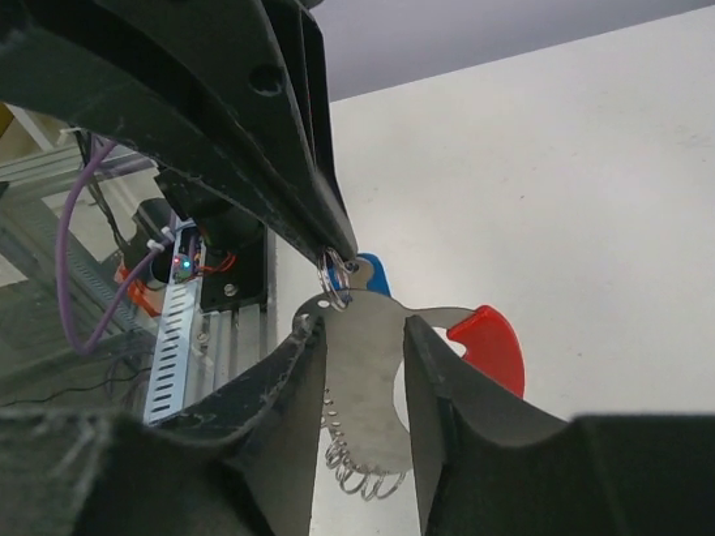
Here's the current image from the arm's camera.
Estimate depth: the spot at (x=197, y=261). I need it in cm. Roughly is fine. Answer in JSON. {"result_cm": 58}
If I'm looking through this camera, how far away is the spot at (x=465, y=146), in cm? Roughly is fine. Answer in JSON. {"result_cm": 61}
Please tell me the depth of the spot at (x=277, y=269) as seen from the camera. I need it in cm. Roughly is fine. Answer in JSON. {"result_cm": 54}
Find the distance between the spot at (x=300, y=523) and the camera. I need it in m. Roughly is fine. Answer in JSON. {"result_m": 0.10}
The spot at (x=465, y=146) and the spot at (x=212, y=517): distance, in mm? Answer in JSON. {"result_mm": 602}
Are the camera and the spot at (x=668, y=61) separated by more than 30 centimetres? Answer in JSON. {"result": true}
